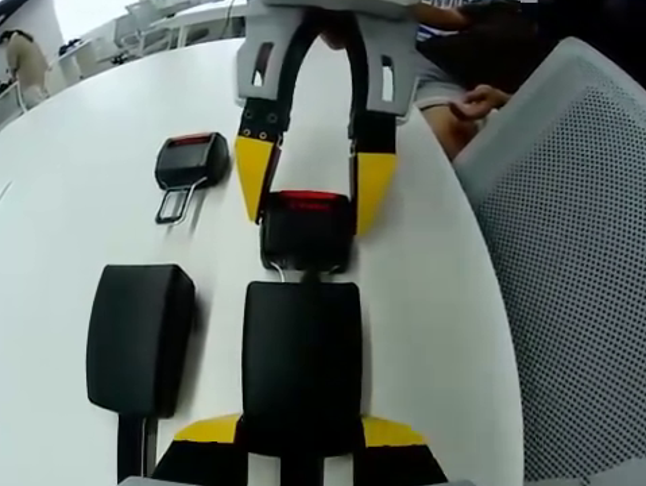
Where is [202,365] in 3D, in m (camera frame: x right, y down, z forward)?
(-0.060, 0.061, 0.126)

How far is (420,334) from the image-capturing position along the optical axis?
147 mm

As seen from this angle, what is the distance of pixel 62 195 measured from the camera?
7.45 inches

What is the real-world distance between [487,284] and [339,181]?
0.13 m

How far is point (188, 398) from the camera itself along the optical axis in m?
0.11

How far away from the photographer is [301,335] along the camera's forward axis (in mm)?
109

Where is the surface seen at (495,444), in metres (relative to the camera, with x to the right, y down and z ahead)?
(0.103, 0.108, 0.110)

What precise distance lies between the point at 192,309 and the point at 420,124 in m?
0.28

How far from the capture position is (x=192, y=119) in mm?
255

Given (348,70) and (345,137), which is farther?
(348,70)

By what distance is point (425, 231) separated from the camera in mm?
190

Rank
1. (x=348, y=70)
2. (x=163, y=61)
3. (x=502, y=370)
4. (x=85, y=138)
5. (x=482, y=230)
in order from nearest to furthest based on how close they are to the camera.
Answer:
(x=502, y=370) → (x=482, y=230) → (x=85, y=138) → (x=348, y=70) → (x=163, y=61)

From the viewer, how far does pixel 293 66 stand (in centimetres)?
14.2

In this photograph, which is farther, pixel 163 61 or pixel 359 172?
pixel 163 61

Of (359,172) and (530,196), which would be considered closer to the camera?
(359,172)

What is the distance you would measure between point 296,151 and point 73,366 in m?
0.23

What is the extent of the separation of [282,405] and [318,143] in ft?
0.67

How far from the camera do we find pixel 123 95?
1.029 feet

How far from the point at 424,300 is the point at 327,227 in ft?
0.23

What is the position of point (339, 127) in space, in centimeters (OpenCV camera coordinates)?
(1.7, -11.0, 25.6)

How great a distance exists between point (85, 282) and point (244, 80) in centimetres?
16.5

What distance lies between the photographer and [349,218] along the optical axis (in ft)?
0.54

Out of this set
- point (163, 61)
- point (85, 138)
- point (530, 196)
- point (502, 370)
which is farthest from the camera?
point (163, 61)
